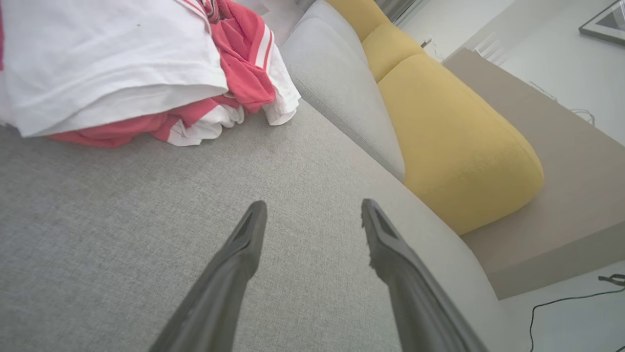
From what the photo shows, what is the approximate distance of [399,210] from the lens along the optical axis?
1.440ft

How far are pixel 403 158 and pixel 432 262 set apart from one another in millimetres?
571

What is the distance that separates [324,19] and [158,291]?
1.678 metres

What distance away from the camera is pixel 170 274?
0.519ft

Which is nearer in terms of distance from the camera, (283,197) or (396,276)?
(396,276)

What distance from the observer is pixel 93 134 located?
0.145m

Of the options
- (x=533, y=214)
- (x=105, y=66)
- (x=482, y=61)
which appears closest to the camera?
(x=105, y=66)

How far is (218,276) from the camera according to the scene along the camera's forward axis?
0.225ft

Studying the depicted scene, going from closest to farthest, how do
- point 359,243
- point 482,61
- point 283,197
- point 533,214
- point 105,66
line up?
1. point 105,66
2. point 283,197
3. point 359,243
4. point 533,214
5. point 482,61

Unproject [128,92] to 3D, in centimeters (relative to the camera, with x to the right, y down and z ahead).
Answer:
(-11.4, -4.8, 14.7)

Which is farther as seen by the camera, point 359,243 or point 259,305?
point 359,243

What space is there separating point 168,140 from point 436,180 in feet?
2.544

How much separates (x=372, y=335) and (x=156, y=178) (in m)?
0.252

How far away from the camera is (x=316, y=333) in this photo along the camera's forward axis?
0.675 feet

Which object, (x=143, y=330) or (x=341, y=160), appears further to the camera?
(x=341, y=160)

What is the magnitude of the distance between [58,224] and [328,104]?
0.618 metres

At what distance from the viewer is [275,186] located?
10.11 inches

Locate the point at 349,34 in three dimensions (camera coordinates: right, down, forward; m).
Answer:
(0.296, -1.005, 1.785)

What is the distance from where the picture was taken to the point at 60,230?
5.25 inches

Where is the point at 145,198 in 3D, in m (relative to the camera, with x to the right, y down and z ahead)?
(-0.119, 0.021, 0.171)

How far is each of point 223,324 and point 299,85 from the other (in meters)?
0.624

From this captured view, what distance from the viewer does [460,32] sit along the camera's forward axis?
67.81 inches

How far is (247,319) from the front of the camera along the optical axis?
0.177 meters
